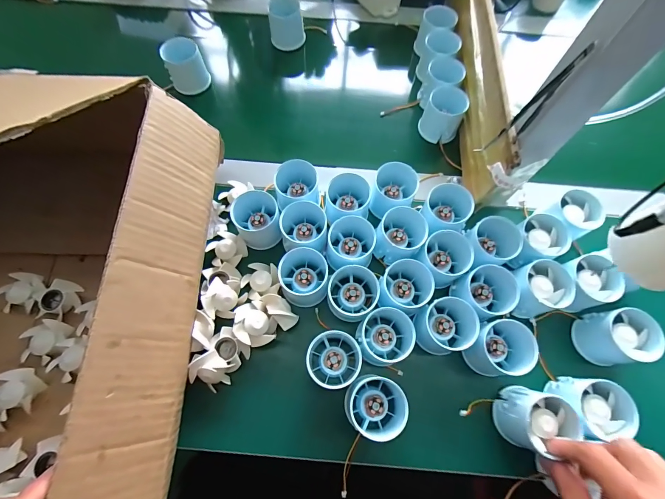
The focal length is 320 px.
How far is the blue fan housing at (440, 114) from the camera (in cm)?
43.9
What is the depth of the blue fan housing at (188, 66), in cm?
47.3
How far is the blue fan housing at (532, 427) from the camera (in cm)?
30.3
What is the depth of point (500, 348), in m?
0.31
